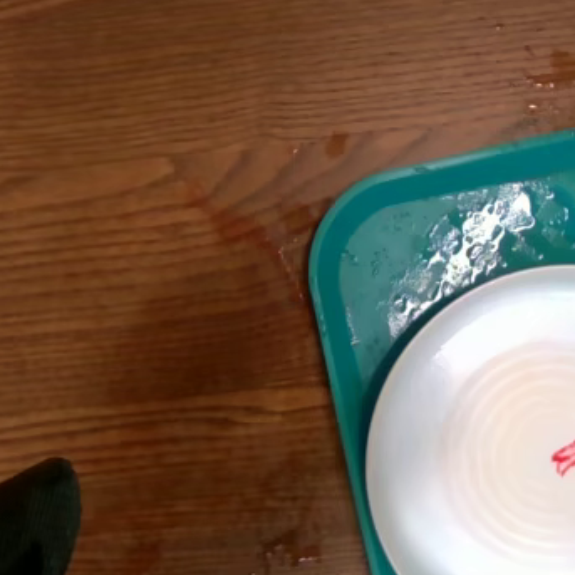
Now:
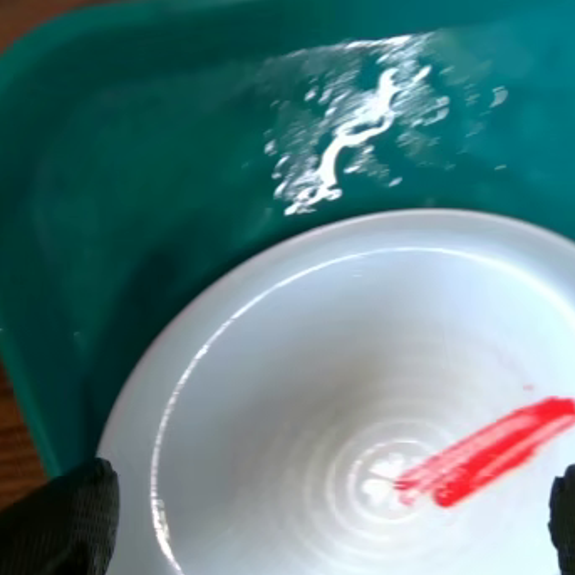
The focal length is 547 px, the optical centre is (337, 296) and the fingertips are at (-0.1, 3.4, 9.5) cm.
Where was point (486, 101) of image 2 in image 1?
out of view
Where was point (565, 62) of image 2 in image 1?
out of view
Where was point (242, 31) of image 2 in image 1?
[453, 178]
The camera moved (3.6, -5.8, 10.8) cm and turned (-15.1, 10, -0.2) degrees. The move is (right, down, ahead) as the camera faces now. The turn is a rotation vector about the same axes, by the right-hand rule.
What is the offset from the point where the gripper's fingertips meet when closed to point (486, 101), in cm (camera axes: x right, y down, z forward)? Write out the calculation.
Same point in image 1: out of view, so can't triangulate
Depth: about 15.9 cm
Right of the camera = (x - centre x) * depth / focal length = (486 - 337) * 15.9 / 547 = 4.3 cm
Down from the camera = (y - centre y) * depth / focal length = (101 - 296) * 15.9 / 547 = -5.7 cm
From the fingertips = (right, down, depth) - fingertips = (4.3, -5.7, 15.9) - (-0.1, 3.4, 9.5) = (4.4, -9.1, 6.4) cm
Would closing now pinch that exact spot? no
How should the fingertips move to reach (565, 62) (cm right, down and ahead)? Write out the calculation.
Same point in image 1: out of view, so can't triangulate
Depth: about 15.9 cm
Right of the camera = (x - centre x) * depth / focal length = (565 - 337) * 15.9 / 547 = 6.6 cm
Down from the camera = (y - centre y) * depth / focal length = (62 - 296) * 15.9 / 547 = -6.8 cm
From the fingertips = (right, down, depth) - fingertips = (6.6, -6.8, 15.9) - (-0.1, 3.4, 9.5) = (6.7, -10.2, 6.4) cm
Would closing now pinch that exact spot? no
